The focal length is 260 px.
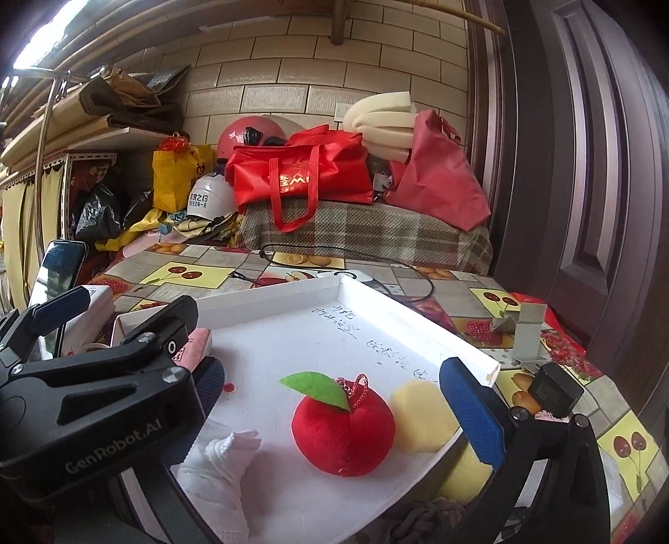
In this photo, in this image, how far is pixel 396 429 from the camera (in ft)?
0.538

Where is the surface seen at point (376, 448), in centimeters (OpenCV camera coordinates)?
(2.7, 9.7, 12.9)

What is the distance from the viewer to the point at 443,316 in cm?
38.6

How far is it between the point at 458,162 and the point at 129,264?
85.5 centimetres

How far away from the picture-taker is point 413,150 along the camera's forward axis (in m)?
0.602

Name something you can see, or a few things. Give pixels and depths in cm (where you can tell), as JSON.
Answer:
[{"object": "yellow sponge", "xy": [422, 414], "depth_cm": 16.3}, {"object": "black adapter", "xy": [552, 389]}, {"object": "red plush apple", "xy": [343, 431], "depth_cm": 12.9}]

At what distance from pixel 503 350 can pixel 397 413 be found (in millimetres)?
243

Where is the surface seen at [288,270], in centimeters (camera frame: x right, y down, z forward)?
(-8.3, -2.8, 50.1)

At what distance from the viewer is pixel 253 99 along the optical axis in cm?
82.1

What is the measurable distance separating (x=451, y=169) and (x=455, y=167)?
17mm

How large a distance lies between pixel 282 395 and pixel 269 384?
0.016 meters

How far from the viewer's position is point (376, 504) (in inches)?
4.66

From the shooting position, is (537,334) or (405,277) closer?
(537,334)

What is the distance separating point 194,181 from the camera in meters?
0.755

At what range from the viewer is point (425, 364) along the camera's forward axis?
0.261 metres

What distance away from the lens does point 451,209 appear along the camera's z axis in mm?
608

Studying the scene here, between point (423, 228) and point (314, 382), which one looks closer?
point (314, 382)

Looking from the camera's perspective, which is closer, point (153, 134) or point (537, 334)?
point (537, 334)
